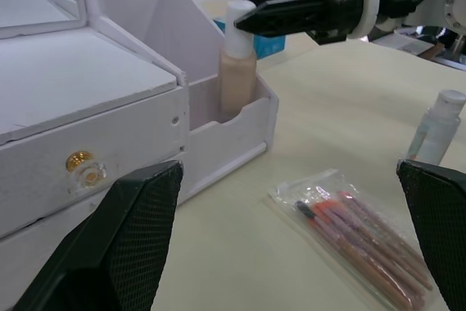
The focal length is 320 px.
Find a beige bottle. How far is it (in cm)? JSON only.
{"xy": [237, 73], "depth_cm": 29.2}
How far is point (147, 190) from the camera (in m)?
0.074
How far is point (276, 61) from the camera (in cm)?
57.6
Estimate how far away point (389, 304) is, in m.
0.219
